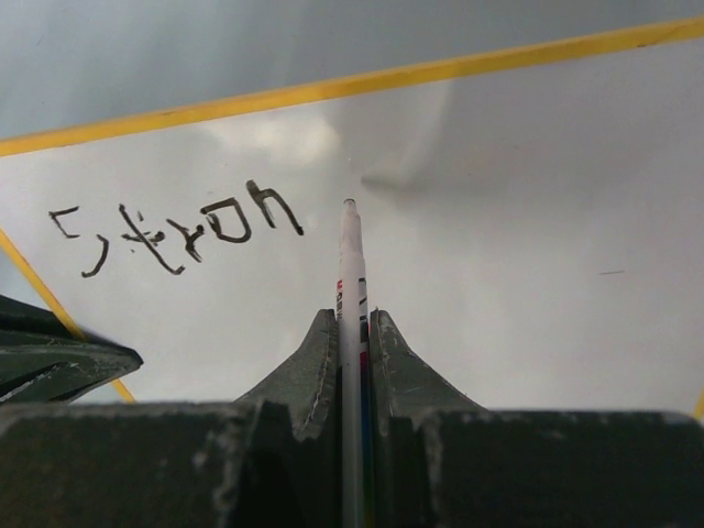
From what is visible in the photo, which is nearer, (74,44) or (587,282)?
(587,282)

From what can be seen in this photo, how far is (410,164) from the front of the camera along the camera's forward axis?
18.2 centimetres

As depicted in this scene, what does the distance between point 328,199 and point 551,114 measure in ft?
0.29

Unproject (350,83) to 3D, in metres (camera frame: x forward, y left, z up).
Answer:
(0.171, 0.000, 0.066)

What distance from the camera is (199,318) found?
244mm

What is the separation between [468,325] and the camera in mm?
221

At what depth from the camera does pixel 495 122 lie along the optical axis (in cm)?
17.3

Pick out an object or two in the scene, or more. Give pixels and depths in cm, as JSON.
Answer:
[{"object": "white marker", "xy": [351, 265], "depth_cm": 14.3}, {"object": "lettering", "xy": [180, 226], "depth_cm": 20.9}, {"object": "whiteboard", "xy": [549, 220], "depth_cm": 19.2}]

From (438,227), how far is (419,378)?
0.12 m

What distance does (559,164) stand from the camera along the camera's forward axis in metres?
0.18

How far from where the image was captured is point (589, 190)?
18.5 cm

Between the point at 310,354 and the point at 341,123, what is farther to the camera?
the point at 341,123

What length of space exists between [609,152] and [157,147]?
175 mm

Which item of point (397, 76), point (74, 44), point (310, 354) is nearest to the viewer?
point (310, 354)

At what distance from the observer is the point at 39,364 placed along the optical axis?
243mm

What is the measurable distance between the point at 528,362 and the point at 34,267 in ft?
0.80

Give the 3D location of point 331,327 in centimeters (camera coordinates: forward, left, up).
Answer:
(12.3, 0.5, -1.6)

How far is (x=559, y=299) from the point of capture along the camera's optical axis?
0.21 metres
